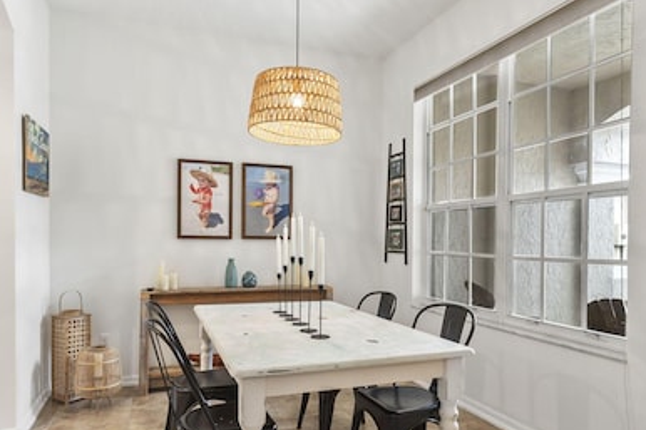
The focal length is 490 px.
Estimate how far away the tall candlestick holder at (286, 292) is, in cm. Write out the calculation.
Edge pixels: (286, 264), (285, 320)
Physical size ≈ 37.4 cm
Size in pixels = √((286 - 285)² + (320 - 264)²) = 56 px
Distance = focal length × physical size / size in pixels = 490 × 37.4 / 56 = 327.2 cm
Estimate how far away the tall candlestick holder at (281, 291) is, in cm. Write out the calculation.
Edge pixels: (283, 266), (283, 316)
Physical size ≈ 34.0 cm
Size in pixels = 316 - 266 = 50 px
Distance = focal length × physical size / size in pixels = 490 × 34.0 / 50 = 333.2 cm
